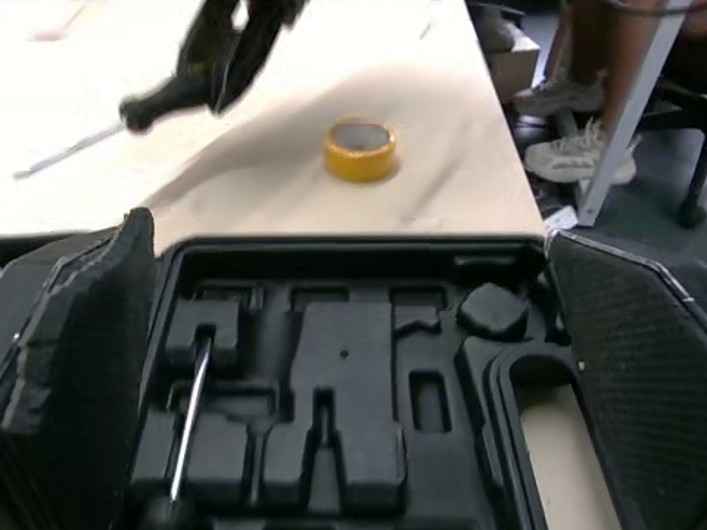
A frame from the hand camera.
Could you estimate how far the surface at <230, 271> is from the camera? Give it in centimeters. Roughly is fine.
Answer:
29
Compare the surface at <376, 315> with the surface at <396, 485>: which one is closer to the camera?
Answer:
surface at <396, 485>
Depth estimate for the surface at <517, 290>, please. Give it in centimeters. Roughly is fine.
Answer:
30
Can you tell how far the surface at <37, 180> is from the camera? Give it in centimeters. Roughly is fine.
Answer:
39
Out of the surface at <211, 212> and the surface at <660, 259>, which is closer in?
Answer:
surface at <660, 259>
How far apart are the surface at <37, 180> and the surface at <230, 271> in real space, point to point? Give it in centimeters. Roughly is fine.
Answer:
20
